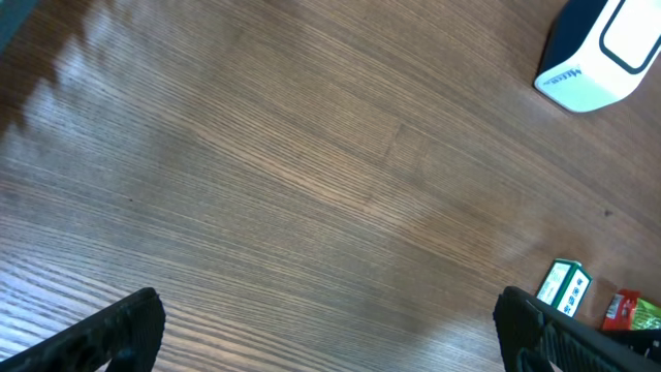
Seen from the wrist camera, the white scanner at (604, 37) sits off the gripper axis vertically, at 6.0 centimetres up.
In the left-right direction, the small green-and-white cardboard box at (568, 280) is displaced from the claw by 25.6 centimetres to the right.
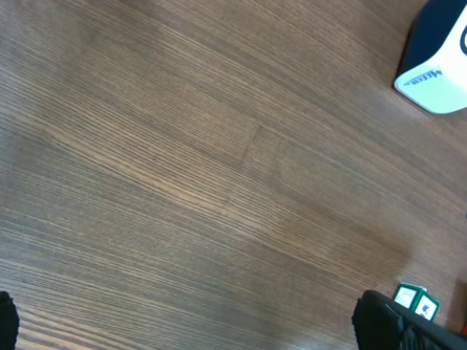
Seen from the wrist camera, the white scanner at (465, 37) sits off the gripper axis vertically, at 6.1 centimetres up.
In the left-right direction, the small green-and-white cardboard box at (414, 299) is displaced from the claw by 24.6 centimetres to the right.
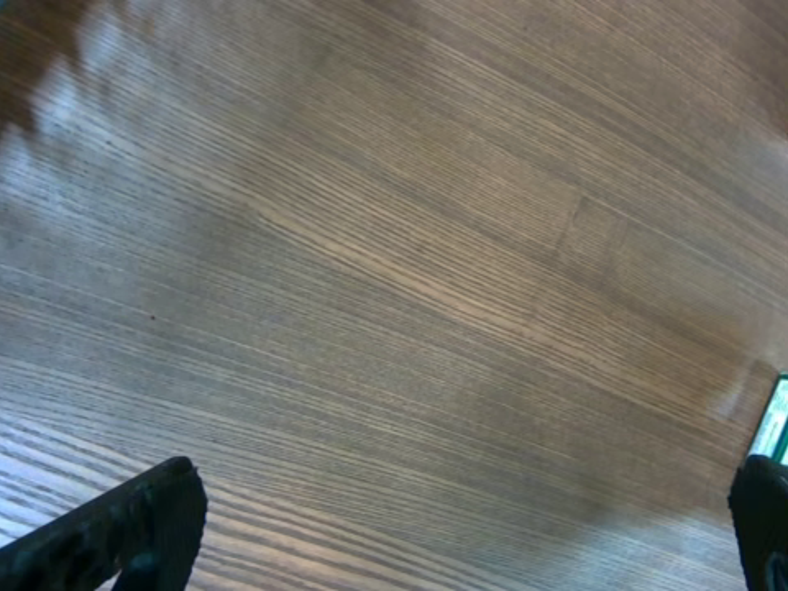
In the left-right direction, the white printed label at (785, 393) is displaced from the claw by 21.6 centimetres to the right.
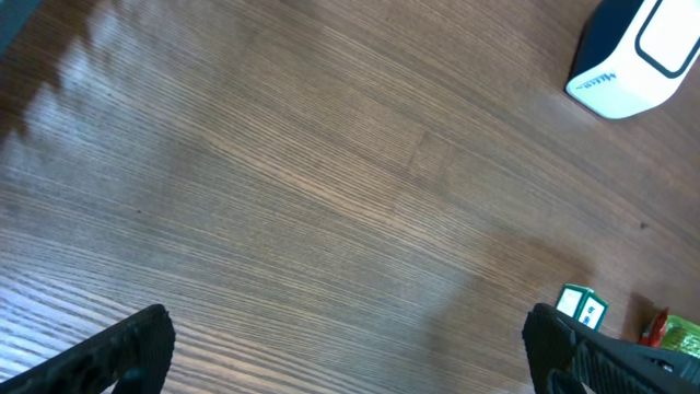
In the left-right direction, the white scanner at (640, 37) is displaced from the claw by 26.8 centimetres to the right.
